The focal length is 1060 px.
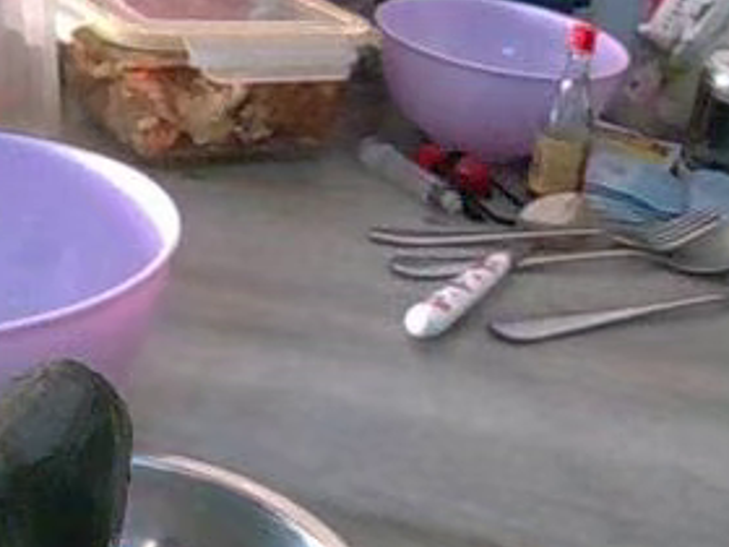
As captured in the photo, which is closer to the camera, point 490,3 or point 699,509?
point 699,509

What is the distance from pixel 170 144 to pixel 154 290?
258 millimetres

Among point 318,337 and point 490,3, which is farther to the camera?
point 490,3

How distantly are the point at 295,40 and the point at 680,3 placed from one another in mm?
255

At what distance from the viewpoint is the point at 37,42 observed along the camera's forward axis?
40.8cm

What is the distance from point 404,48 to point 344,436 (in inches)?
10.86

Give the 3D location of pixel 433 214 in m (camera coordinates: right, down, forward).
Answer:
(0.032, -0.027, 0.491)

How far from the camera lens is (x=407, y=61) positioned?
0.54 m

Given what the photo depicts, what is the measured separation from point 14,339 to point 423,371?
0.548 feet

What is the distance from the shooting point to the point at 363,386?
34.5 centimetres

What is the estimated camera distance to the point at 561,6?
25.61 inches

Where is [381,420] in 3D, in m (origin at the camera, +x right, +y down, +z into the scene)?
(0.005, 0.046, 0.326)

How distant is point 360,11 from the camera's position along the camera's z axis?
0.70m

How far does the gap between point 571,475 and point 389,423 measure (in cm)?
5.8

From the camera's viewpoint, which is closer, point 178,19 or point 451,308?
point 451,308

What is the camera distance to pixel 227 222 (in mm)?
459

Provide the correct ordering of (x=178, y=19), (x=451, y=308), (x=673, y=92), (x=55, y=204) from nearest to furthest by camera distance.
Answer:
(x=55, y=204) < (x=451, y=308) < (x=178, y=19) < (x=673, y=92)

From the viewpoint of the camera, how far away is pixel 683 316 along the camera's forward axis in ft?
1.40

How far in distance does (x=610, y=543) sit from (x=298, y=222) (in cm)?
23.1

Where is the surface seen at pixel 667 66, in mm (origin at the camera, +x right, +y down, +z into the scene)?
(178, -121, 626)

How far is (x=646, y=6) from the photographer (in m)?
0.65

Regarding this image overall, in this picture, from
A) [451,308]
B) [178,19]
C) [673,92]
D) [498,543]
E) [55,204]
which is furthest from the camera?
[673,92]

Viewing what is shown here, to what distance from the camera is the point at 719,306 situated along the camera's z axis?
1.444 ft
